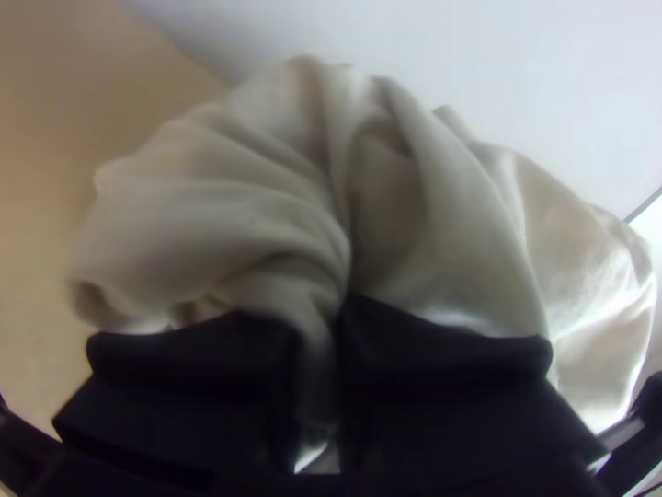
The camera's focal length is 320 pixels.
The point at 498,28 sits deeper in the scene than the shirt at pixel 246,203, by 21 centimetres.
When the point at 292,212 and the point at 485,126 are compared by camera distance, the farther is the point at 485,126.
distance from the point at 52,170 to the shirt at pixel 246,203 is roughly 15 centimetres
The distance between the lens and the point at 470,53 is 33 centimetres.
